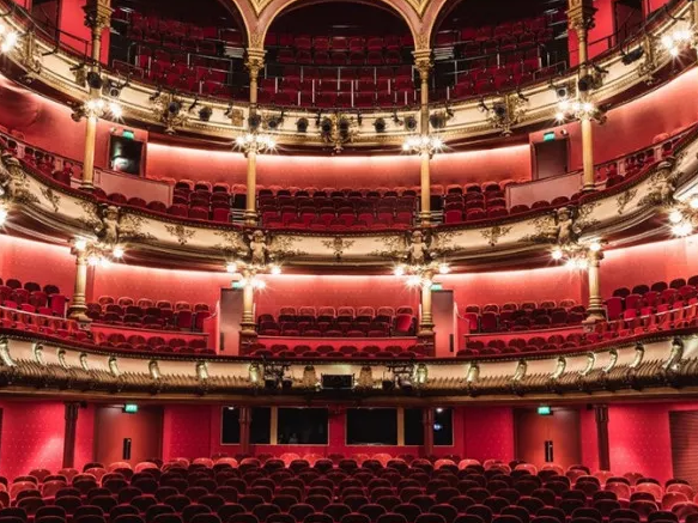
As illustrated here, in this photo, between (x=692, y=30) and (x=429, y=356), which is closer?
(x=692, y=30)

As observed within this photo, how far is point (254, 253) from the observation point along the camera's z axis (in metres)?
21.0

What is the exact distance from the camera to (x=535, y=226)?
65.4ft

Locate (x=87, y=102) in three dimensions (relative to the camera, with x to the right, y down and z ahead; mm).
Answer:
(-6484, -3956, 19716)

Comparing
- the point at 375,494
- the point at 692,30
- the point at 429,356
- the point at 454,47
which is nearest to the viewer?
the point at 375,494

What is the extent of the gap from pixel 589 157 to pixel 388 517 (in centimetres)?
1317

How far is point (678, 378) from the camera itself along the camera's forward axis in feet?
40.5

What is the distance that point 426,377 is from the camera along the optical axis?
18678 mm

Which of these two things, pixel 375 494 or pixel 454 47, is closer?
pixel 375 494

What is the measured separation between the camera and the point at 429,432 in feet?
64.1

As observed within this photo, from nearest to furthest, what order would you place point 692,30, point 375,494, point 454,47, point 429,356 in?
point 375,494
point 692,30
point 429,356
point 454,47

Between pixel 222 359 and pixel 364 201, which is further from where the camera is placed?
pixel 364 201

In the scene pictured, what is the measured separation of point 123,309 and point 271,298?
4612 millimetres

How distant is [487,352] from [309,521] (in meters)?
9.70

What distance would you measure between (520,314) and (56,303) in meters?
11.3

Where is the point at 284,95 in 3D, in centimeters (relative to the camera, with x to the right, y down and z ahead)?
(-197, -507, 2425)

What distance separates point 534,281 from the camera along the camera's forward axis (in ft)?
73.1

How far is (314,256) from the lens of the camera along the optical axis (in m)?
21.4

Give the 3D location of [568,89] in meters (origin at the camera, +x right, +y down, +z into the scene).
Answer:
(5.67, -4.47, 20.75)

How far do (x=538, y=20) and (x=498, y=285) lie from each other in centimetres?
806

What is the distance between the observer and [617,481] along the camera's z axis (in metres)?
14.1

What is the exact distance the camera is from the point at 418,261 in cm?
2135

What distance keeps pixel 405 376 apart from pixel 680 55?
9451 mm
